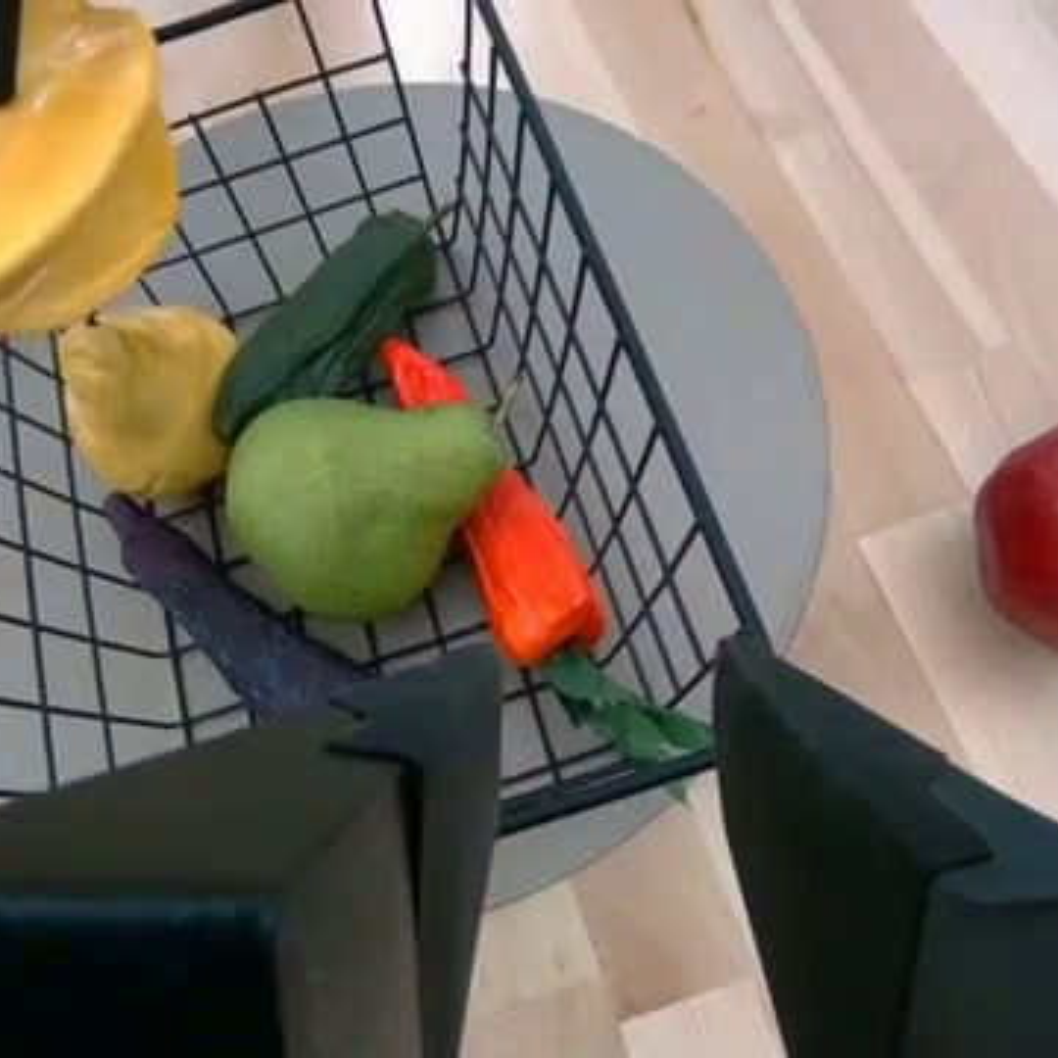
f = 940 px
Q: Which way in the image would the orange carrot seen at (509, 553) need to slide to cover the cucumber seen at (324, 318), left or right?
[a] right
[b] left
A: b
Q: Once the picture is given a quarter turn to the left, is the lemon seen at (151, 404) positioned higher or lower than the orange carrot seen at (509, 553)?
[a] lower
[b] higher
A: a
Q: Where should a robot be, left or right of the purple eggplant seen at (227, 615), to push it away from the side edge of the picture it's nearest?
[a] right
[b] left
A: b
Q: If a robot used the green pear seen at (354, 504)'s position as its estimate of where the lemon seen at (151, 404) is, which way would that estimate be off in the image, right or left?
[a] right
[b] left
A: a
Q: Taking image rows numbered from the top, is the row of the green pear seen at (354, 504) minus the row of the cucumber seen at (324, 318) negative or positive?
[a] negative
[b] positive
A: b
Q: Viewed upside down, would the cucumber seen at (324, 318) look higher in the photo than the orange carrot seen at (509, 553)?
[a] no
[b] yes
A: a
